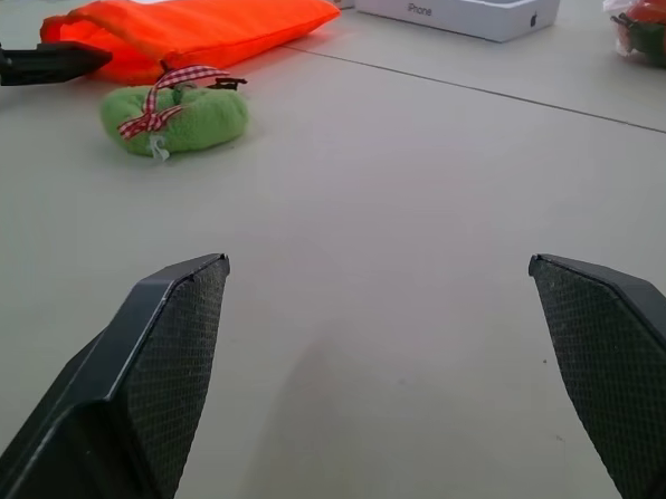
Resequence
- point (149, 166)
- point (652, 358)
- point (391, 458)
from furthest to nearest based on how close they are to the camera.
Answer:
point (149, 166)
point (391, 458)
point (652, 358)

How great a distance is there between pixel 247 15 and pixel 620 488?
37.5 cm

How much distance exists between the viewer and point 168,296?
0.07 meters

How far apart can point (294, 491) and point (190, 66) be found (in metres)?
0.23

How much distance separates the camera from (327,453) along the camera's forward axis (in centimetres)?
10.4

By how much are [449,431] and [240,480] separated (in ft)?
0.16

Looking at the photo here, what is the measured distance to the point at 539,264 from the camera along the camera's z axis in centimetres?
10.1

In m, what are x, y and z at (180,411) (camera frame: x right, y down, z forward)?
(-0.025, 0.026, 0.072)

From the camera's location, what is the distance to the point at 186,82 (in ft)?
0.78

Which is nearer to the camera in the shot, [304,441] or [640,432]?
[640,432]

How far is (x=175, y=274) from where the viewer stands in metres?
0.08

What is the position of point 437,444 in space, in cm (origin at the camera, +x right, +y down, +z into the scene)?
(2.5, 4.6, 10.3)

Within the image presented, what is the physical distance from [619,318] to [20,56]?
353 mm

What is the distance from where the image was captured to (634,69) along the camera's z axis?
30.4 cm

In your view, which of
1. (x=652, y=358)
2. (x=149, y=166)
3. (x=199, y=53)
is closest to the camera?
(x=652, y=358)

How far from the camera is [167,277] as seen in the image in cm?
7.8

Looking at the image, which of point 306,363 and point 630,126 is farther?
point 630,126

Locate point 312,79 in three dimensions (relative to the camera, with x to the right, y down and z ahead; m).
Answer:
(-0.014, -0.116, 0.299)

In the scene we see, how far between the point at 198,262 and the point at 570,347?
0.08m

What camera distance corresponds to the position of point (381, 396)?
0.379 ft

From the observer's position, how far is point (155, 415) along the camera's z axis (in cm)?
6.4

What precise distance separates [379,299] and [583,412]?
7.0 centimetres

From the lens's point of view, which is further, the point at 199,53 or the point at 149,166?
the point at 199,53
